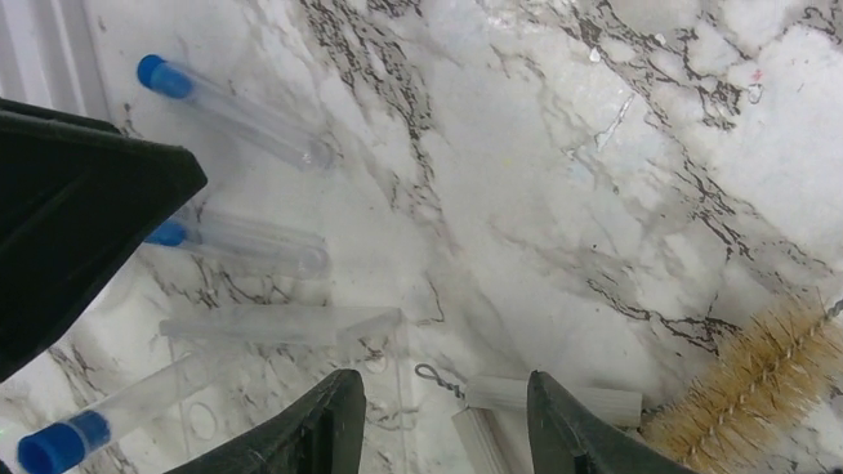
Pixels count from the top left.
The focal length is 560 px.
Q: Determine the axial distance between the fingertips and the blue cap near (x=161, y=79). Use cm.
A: 11.7
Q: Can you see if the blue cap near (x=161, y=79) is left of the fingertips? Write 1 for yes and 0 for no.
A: 1
